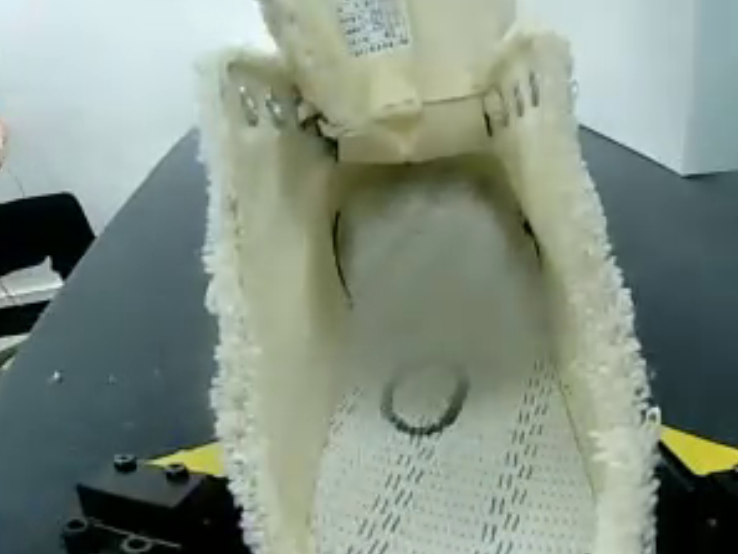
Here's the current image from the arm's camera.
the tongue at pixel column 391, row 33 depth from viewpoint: 15.6 cm.
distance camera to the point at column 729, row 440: 11.7 cm.
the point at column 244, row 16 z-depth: 133.8 cm.
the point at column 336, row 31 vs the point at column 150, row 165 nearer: The point at column 336, row 31.
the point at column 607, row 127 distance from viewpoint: 37.5 cm.
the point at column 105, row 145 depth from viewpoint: 148.7 cm.
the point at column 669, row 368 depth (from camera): 14.8 cm.
